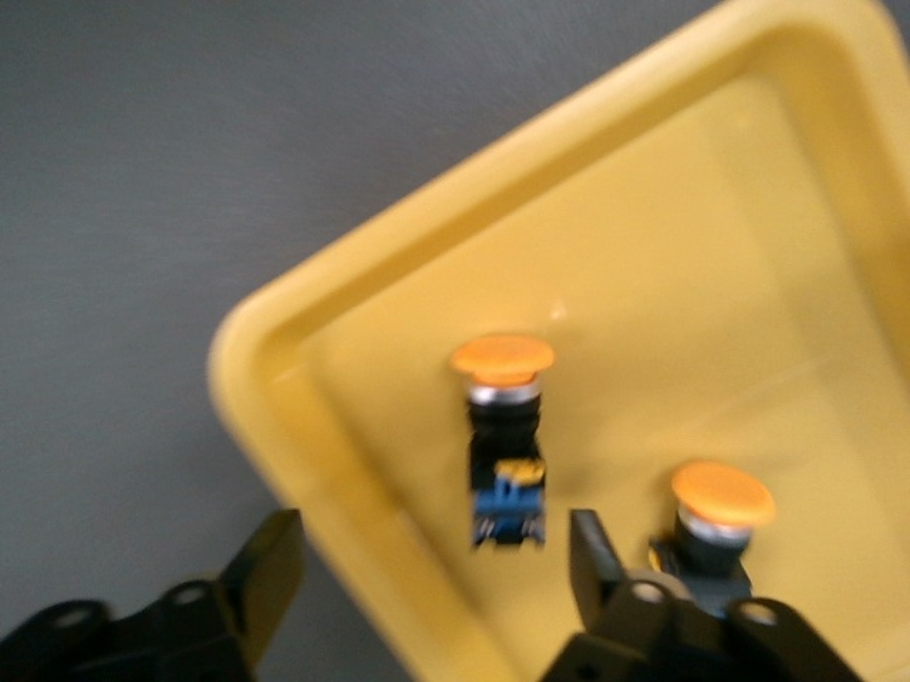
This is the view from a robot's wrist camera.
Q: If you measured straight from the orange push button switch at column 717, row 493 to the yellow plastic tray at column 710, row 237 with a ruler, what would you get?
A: Roughly 10.4 centimetres
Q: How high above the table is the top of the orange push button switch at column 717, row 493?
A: Roughly 3.5 centimetres
